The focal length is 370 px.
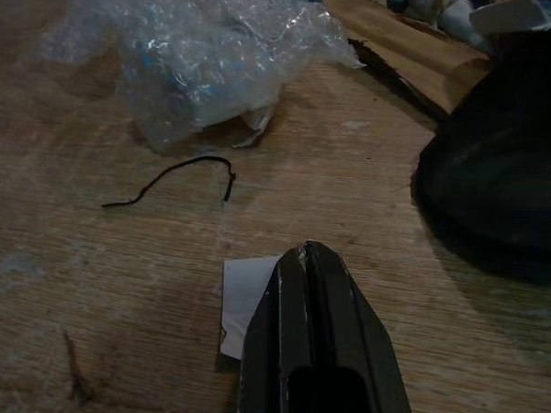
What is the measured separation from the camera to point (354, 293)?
0.080 meters

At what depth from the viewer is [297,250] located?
0.330ft

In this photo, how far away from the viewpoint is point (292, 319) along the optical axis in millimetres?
74

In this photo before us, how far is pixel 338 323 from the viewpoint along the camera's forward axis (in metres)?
0.072

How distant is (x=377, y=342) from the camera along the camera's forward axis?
70 mm

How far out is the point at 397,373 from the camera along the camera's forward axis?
6.7 centimetres

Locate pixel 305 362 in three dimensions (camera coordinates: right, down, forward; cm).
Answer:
(0.5, 2.8, 6.7)

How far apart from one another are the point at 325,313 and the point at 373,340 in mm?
10

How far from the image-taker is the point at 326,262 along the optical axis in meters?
0.087

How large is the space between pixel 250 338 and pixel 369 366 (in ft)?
0.077

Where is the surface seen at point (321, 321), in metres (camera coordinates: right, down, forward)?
(0.009, 0.022, 0.073)

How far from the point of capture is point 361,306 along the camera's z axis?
7.7cm

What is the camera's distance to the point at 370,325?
73 mm

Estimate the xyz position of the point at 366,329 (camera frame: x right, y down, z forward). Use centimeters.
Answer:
(1.8, 2.4, 7.2)
